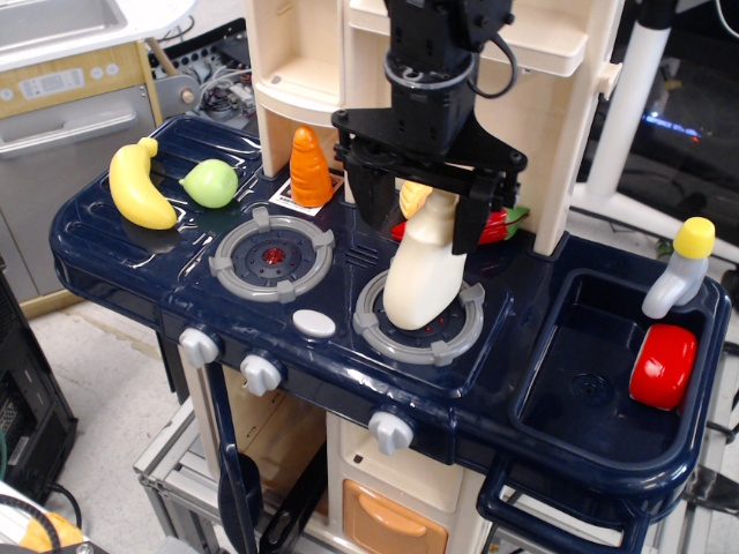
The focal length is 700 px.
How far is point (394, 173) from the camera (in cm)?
37.2
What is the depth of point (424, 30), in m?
0.291
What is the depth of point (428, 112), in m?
0.323
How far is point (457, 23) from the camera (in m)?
0.292
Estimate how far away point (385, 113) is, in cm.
36.2
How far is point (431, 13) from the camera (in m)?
0.283
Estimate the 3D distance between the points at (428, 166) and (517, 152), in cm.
4.7
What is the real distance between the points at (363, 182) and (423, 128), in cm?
5.4
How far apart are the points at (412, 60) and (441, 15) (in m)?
0.029
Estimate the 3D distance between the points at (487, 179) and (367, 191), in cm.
6.7
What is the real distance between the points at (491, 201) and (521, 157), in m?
0.026
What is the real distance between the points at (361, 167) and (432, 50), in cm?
8.5
